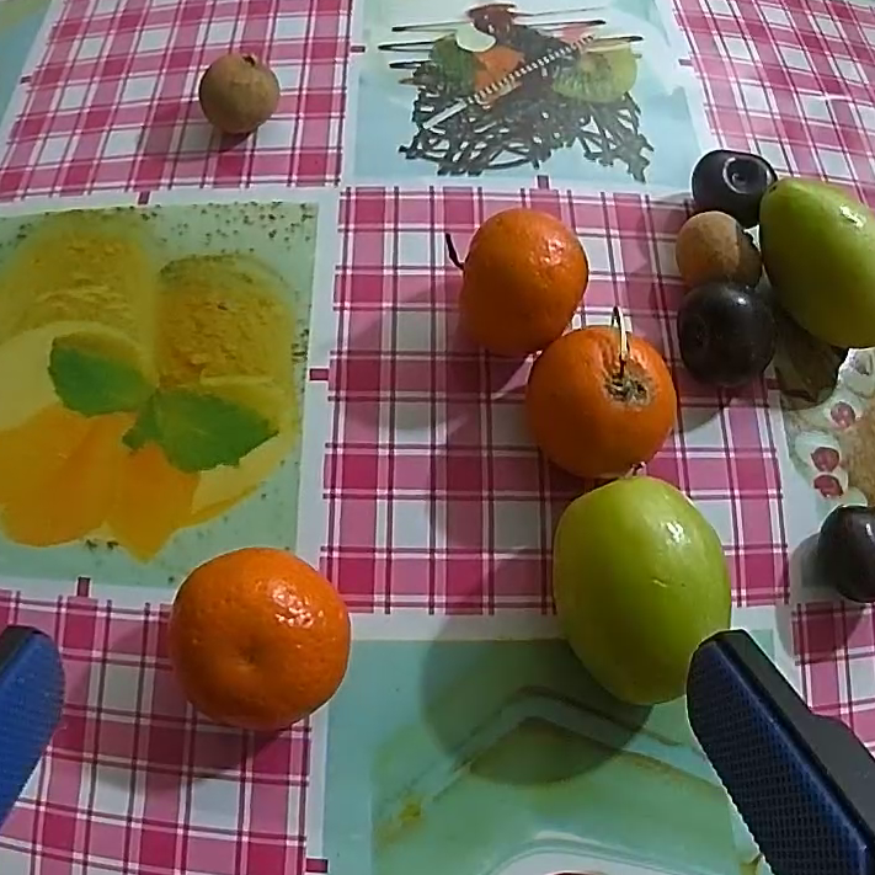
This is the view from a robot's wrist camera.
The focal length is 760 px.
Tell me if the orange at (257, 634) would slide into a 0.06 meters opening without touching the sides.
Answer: Yes
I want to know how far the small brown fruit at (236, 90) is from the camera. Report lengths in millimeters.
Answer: 212 millimeters
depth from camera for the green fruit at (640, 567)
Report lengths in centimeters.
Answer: 14.3 centimeters
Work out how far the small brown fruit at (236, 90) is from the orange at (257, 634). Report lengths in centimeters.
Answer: 15.8 centimeters
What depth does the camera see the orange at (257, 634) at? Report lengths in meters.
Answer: 0.144 meters
